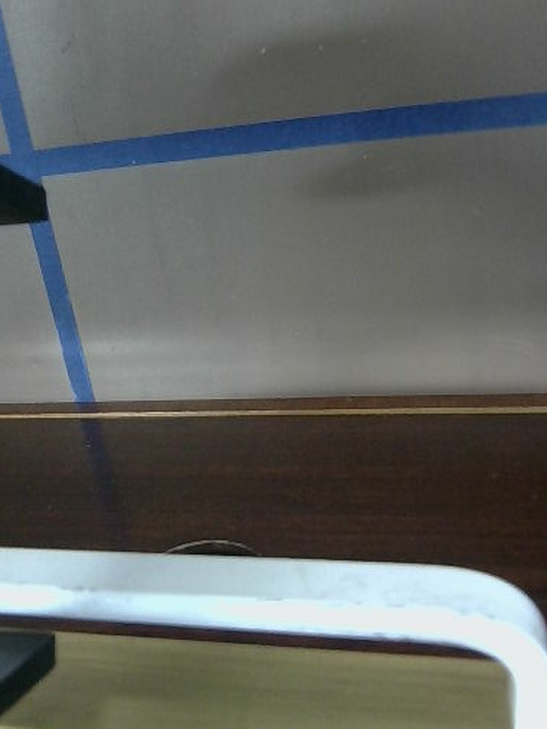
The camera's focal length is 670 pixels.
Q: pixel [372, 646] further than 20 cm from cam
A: no
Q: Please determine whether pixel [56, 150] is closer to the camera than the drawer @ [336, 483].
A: no
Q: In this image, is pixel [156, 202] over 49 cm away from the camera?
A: no
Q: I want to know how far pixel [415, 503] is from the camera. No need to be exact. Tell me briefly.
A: It's 21 cm away.
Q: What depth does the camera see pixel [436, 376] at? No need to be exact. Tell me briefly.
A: It's 27 cm away.
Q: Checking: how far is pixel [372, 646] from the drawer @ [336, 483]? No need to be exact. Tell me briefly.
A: Straight line: 8 cm.
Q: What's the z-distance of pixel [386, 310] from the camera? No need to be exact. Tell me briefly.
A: Around 26 cm.
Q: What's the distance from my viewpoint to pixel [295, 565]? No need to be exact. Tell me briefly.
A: About 13 cm from the camera.
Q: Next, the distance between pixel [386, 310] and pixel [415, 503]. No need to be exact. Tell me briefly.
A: About 8 cm apart.
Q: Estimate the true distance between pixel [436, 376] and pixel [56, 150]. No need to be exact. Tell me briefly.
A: Around 17 cm, point to point.
